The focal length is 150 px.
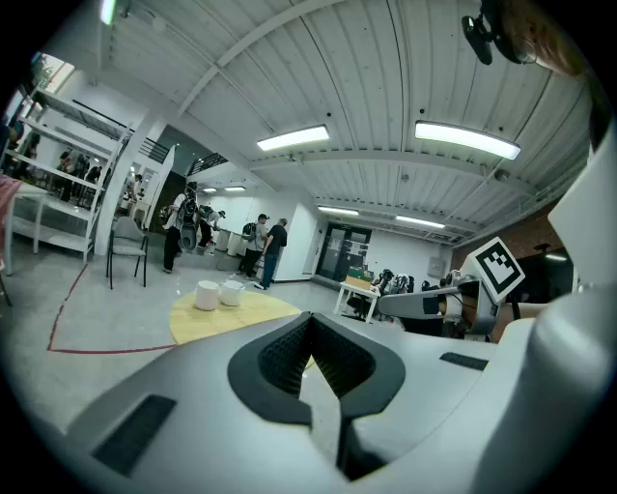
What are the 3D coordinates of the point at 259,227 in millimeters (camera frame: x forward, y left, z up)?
(3492, 1221, 480)

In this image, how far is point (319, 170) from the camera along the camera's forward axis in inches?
124.33

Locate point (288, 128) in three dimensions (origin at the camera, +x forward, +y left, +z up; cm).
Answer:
(206.1, 34.7, 202.4)

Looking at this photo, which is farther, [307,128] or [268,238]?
[268,238]

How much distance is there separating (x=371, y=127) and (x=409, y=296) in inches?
94.91

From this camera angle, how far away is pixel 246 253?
349.8 centimetres

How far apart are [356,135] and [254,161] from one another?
2.66 meters

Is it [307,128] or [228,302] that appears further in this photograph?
[307,128]

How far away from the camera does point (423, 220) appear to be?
3164 mm

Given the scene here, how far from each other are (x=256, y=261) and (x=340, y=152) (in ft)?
10.08

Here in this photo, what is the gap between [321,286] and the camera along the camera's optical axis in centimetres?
547.2

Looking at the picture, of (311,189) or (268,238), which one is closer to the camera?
(268,238)

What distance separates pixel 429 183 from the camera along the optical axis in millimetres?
2219

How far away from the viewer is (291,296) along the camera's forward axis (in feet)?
11.15

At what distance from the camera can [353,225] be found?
211.62 inches

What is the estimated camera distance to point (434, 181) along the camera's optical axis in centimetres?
210.5

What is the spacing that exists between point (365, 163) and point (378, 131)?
808mm

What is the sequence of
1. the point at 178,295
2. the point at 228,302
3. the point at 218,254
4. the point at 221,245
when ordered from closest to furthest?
the point at 228,302 → the point at 178,295 → the point at 218,254 → the point at 221,245

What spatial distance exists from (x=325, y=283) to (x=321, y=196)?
320.2 cm

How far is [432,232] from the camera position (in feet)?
13.14

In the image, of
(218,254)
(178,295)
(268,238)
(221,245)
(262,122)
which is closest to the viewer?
(178,295)

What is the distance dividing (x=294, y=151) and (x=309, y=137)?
3.626 ft

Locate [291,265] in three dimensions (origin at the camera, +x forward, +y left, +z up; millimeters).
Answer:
(4523, 545, -577)
